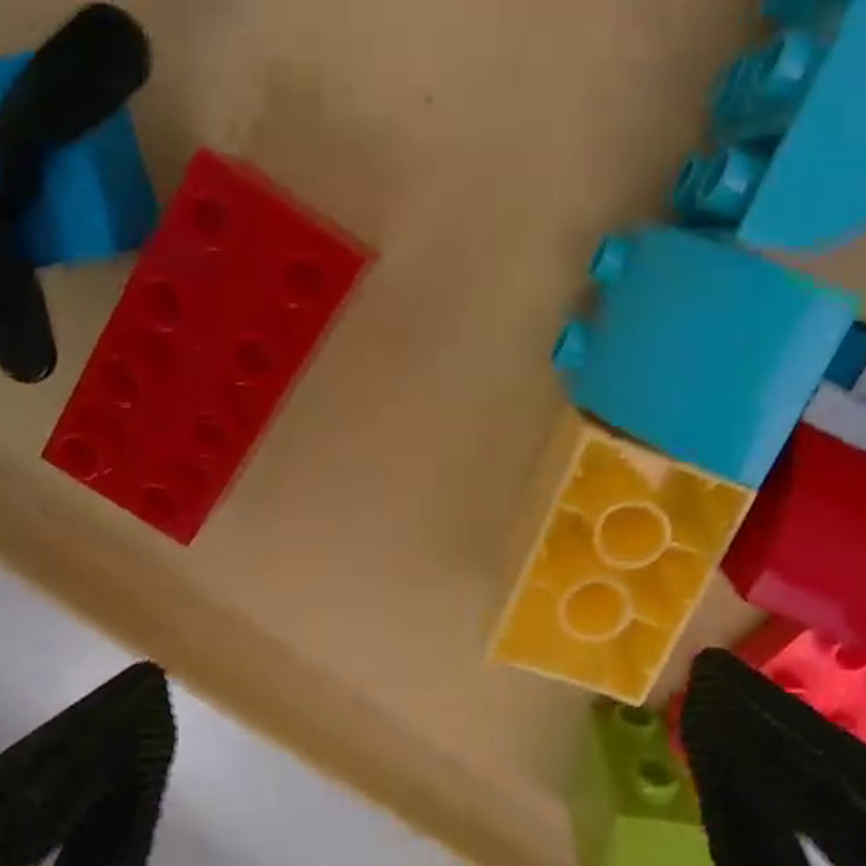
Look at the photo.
Query: Estimate the red block located at column 208, row 345's real width, not how big it looks in the image.
A) 0.022m
B) 0.032m
C) 0.014m
Result: B) 0.032m
Query: Who is nearer to the camera, the red block located at column 208, row 345 or the light green block located at column 637, row 785?
A) the red block
B) the light green block
Result: A) the red block
Query: Distance of the yellow block located at column 626, row 556 from the lens?
A) 0.082m
B) 0.208m
C) 0.130m
Result: C) 0.130m
